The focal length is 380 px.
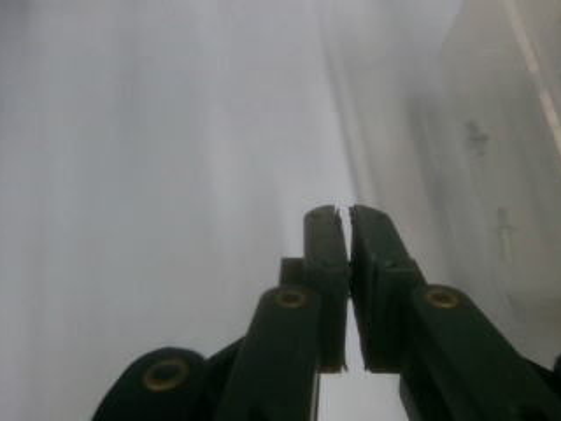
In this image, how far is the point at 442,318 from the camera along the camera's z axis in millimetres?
64

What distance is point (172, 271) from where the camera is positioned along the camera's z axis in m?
0.17

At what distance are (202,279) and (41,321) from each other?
0.223 ft

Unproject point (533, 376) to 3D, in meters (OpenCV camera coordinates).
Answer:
(0.035, 0.023, 0.050)

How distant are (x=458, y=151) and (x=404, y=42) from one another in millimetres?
67

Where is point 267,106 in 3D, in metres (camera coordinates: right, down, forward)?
(-0.006, -0.052, 0.191)

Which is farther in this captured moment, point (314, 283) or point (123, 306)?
point (123, 306)

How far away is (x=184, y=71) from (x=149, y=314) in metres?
0.12

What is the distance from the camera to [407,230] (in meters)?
0.17

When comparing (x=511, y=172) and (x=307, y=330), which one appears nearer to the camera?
(x=307, y=330)

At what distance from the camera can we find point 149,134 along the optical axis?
188mm

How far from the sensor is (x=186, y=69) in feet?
0.65

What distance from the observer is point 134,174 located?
0.598ft

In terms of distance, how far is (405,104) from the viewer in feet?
0.62

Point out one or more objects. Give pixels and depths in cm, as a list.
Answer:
- drawer [551, 176]: 13.1 cm

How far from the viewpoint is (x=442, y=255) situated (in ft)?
0.55
